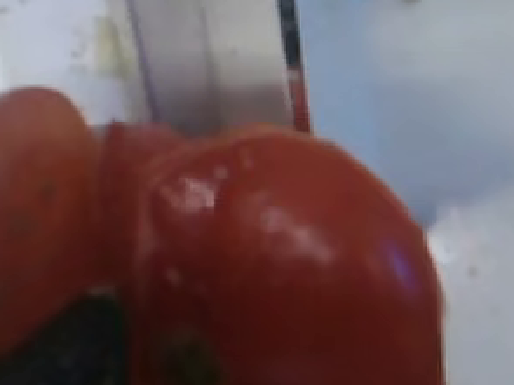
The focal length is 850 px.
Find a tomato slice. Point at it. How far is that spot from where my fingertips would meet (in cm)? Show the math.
Where the fingertips would meet: at (347, 351), depth ~ 12.1 cm
Tomato slice: at (281, 283), depth ~ 10.9 cm
Forward = object depth - fingertip depth = 10.9 - 12.1 = -1.2 cm
Right of the fingertips ~ -0.9 cm
Down from the fingertips ~ -1.1 cm
Straight-line distance = sqrt(forward**2 + right**2 + down**2) = sqrt((-1.2)**2 + (-0.9)**2 + (-1.1)**2) = 1.9 cm
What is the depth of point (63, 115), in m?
0.125
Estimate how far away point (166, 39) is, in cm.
15.0
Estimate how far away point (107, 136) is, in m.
0.122
